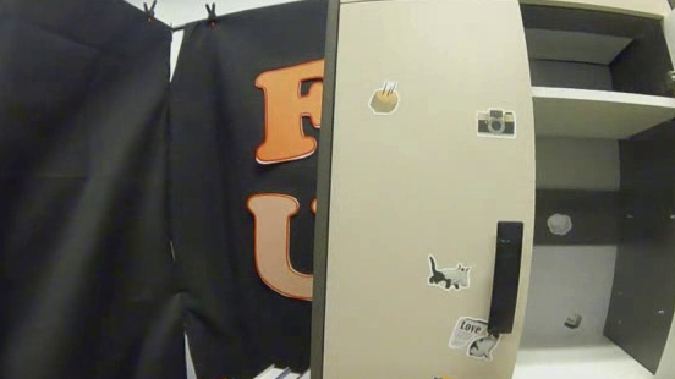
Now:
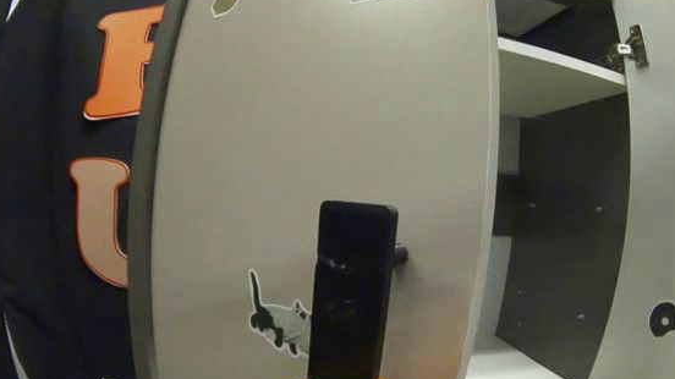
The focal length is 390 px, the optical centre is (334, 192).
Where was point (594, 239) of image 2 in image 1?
[668, 243]
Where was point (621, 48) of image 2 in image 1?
[674, 74]
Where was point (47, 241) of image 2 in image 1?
[227, 261]
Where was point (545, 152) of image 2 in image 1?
[636, 169]
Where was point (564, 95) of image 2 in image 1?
[641, 120]
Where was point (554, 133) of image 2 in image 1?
[640, 152]
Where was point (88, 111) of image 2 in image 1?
[259, 157]
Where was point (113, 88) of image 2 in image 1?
[278, 137]
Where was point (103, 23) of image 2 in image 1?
[259, 81]
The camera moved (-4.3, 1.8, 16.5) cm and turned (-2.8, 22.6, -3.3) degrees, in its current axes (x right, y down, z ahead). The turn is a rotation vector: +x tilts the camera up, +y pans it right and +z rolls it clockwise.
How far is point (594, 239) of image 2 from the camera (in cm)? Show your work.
Same point in image 1: (668, 243)
Lens distortion: too large to triangulate
Estimated depth ~ 42.2 cm
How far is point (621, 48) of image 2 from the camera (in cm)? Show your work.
Same point in image 1: (674, 74)
Lens distortion: too large to triangulate
Estimated depth ~ 35.2 cm
